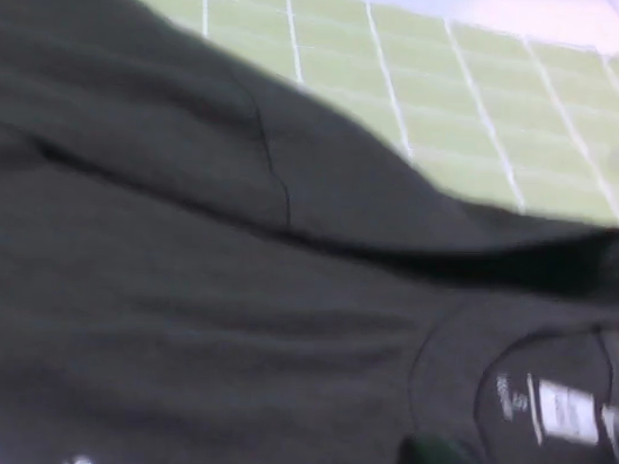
Input: depth of the point at [372, 452]
(in mm) Use a full sentence.
Output: The estimated depth of the point at [372, 452] from the camera is 334 mm.
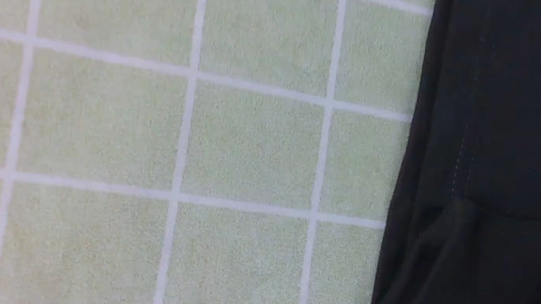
Input: depth of the point at [272, 208]
(in mm) Use a full sentence.
Output: The estimated depth of the point at [272, 208] from the camera is 245 mm.
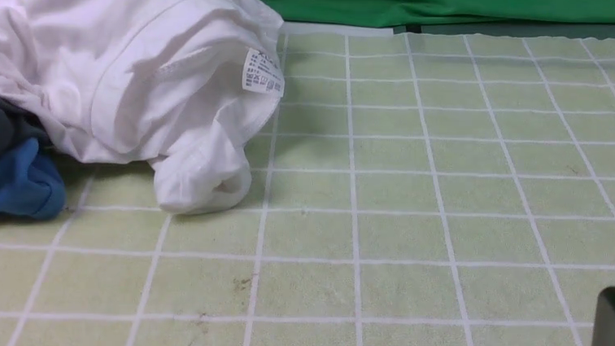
Input: depth of the point at [294, 298]
(in mm) Use a full sentence.
Output: The estimated depth of the point at [294, 298] from the camera is 344 mm.
